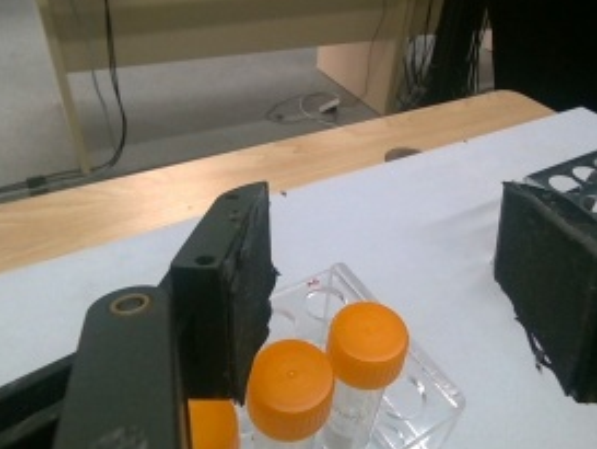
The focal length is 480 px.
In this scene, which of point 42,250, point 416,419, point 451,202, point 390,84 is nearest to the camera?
point 416,419

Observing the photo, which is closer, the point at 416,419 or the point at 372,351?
the point at 372,351

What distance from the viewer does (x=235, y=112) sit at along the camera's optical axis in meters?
1.885

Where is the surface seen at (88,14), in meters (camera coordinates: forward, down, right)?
(1.251, -0.545, -0.541)

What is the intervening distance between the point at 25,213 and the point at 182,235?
13.2 cm

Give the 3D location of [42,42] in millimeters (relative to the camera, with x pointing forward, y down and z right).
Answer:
(2410, -901, -1261)

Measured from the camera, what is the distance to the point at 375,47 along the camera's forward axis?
176.1 centimetres

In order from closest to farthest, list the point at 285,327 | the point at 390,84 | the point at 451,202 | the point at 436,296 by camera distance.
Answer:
the point at 285,327 < the point at 436,296 < the point at 451,202 < the point at 390,84

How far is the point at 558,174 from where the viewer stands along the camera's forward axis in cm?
27.7

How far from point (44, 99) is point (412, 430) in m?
2.147

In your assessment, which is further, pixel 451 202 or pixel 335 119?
pixel 335 119

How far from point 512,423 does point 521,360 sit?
0.041 meters

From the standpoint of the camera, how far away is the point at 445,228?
1.133ft

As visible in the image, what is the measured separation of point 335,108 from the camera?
196.5 centimetres

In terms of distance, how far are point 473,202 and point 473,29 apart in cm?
121.4

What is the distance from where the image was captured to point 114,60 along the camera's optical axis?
1.349m

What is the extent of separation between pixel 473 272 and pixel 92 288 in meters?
0.239

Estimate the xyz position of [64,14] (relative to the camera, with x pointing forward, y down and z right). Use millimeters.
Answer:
(1240, -539, -597)

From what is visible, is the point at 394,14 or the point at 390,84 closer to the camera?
the point at 394,14

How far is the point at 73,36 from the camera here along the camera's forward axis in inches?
50.31

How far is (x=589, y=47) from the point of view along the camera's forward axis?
110.4cm

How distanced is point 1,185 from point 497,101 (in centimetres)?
147.5

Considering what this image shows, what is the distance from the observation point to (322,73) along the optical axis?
2249mm
